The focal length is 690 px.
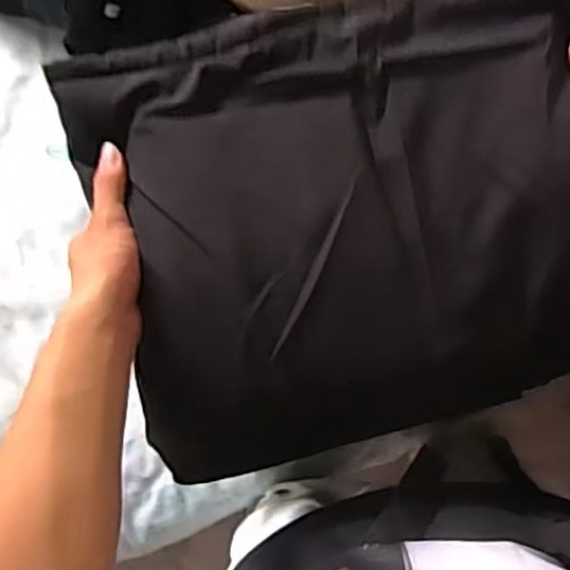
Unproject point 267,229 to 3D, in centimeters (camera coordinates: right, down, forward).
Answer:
(-1.1, -3.9, 50.5)

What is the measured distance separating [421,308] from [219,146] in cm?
18.7

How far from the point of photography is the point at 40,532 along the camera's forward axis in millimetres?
385

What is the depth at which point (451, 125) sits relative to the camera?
47.3cm

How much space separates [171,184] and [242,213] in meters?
0.056

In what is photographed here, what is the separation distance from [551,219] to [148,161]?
11.47 inches

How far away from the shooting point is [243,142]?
51.8 cm

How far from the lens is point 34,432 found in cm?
42.3

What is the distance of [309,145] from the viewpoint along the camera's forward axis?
506 mm

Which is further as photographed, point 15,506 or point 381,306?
point 381,306

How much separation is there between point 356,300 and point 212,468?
17.5 centimetres

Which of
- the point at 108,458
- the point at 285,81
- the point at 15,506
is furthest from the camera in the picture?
the point at 285,81

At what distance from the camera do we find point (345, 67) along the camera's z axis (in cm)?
49.5

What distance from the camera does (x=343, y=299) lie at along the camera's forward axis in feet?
1.621

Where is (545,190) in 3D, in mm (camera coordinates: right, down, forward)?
(174, -64, 445)

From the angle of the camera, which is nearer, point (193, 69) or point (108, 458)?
point (108, 458)

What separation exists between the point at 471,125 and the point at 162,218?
0.230m

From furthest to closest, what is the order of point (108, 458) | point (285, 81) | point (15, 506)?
point (285, 81)
point (108, 458)
point (15, 506)

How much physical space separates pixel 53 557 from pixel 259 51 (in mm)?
356

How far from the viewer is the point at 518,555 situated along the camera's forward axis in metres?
0.342

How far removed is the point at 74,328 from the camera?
471 mm

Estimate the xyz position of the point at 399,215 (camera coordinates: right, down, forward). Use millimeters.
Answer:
(82, -49, 486)
